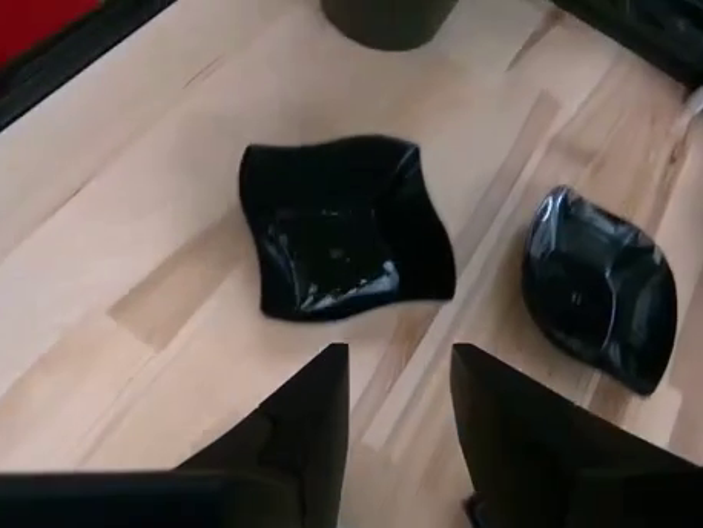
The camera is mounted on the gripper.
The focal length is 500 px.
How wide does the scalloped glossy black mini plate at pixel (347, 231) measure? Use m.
Roughly 0.085 metres.
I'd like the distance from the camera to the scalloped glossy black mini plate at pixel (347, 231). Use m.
Roughly 0.227 metres.
